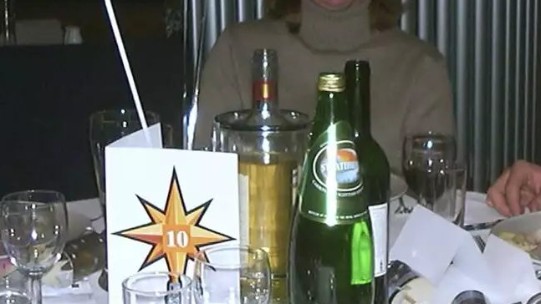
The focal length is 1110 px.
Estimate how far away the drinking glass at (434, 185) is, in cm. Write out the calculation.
Endpoints: (442, 133), (443, 217)
Physical size: about 12.8 cm
Apparent size = sqrt((443 - 442)^2 + (217 - 133)^2) = 84 px
Distance = focal length * physical size / apparent size = 1110 * 12.8 / 84 = 169.1 cm
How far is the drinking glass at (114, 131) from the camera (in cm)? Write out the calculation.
Endpoints: (103, 109), (103, 216)
Physical size: about 15.9 cm
Apparent size = 216 - 109 = 107 px
Distance = focal length * physical size / apparent size = 1110 * 15.9 / 107 = 164.9 cm
